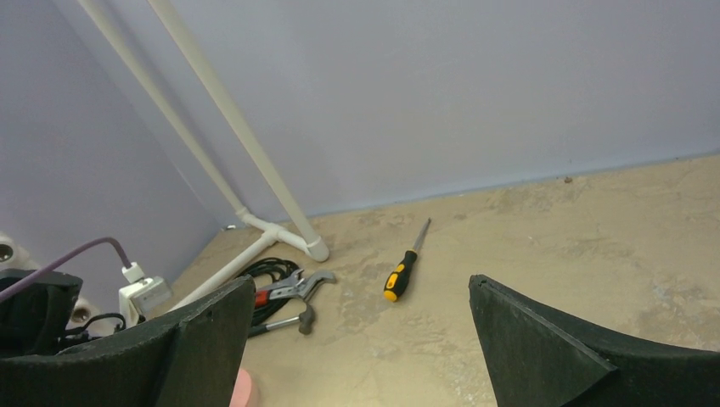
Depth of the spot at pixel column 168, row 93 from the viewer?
Around 839 mm
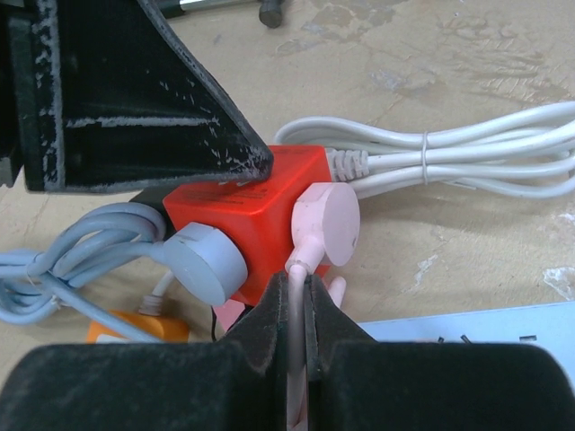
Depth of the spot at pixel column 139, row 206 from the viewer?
Around 199 mm
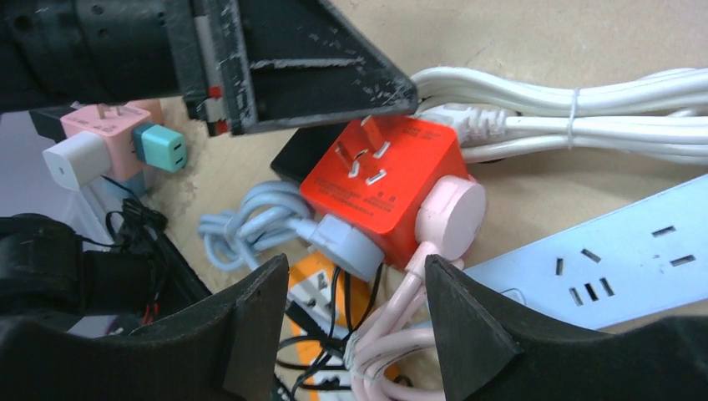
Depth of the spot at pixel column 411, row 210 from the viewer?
Around 154 mm
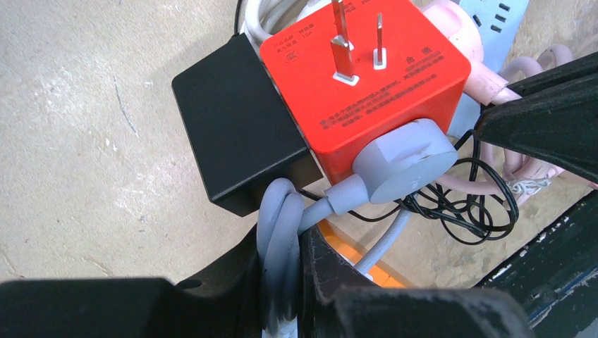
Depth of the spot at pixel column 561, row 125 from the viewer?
Around 105 mm
